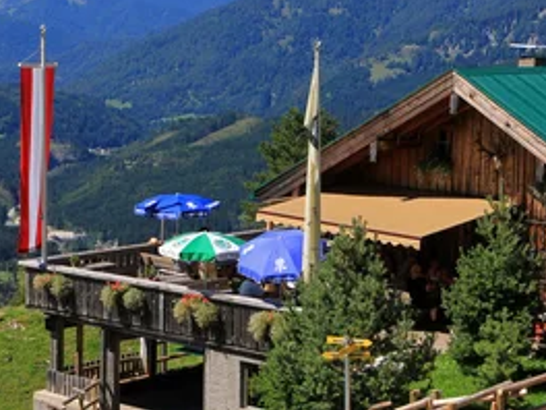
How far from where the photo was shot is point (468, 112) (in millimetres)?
26266

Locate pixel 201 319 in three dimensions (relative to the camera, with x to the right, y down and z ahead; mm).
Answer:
(-1367, 2190, 25155)

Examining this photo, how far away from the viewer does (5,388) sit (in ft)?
109

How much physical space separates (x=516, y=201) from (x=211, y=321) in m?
6.29

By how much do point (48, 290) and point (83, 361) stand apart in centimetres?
526

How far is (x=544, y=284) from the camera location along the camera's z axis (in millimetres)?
24851

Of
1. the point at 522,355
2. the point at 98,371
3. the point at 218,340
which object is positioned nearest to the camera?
the point at 522,355

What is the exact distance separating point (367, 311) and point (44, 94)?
38.0ft

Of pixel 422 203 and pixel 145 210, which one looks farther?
pixel 145 210

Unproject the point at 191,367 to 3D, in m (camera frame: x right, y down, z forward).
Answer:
(-2.06, 4.07, 33.10)

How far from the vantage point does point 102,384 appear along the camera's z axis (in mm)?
28442

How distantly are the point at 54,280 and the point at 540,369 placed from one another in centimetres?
1147

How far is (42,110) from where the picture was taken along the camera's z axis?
28722 mm

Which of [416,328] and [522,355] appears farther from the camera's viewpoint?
[416,328]

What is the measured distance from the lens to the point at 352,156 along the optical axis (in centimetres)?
2825

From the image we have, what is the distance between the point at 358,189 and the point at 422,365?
339 inches

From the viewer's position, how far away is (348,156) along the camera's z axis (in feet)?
92.3

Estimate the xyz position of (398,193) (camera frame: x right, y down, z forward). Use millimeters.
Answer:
(2612, -241, 27497)

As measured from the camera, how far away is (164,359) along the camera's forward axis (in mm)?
32945

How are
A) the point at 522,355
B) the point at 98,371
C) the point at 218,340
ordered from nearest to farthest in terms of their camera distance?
the point at 522,355
the point at 218,340
the point at 98,371

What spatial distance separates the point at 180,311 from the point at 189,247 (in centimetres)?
155

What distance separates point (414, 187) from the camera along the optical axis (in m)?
27.6

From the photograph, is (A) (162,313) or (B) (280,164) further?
(B) (280,164)
